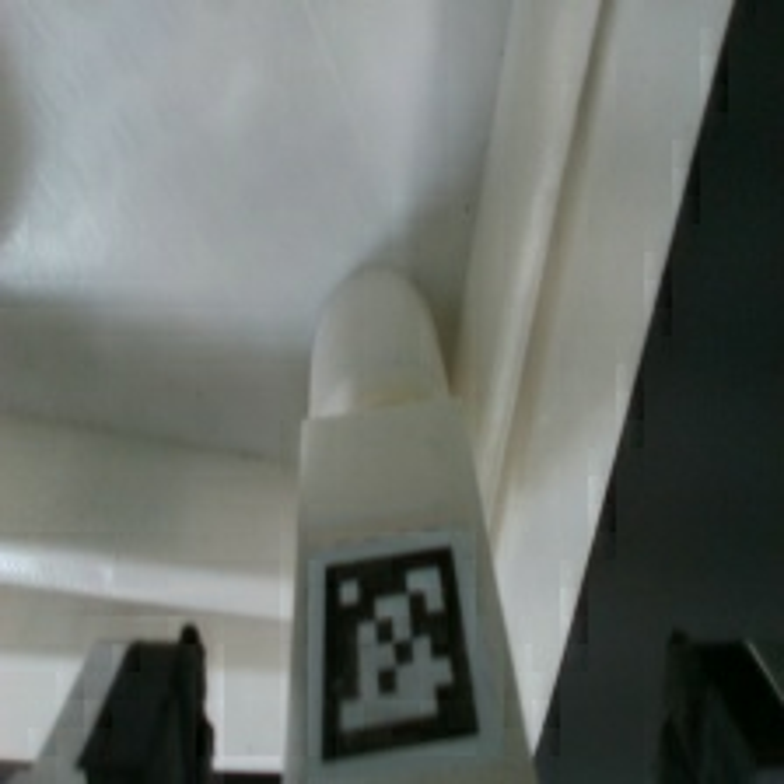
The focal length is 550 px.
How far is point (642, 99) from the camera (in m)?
0.105
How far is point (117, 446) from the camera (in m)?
0.143
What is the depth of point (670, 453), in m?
0.168
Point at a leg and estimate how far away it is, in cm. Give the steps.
Pixel: (393, 526)
Opposite edges: (299, 526), (481, 526)
Apparent size = 481 − 299 = 182 px
True size ≈ 3.1 cm
Depth = focal length × true size / apparent size = 550 × 3.1 / 182 = 9.4 cm
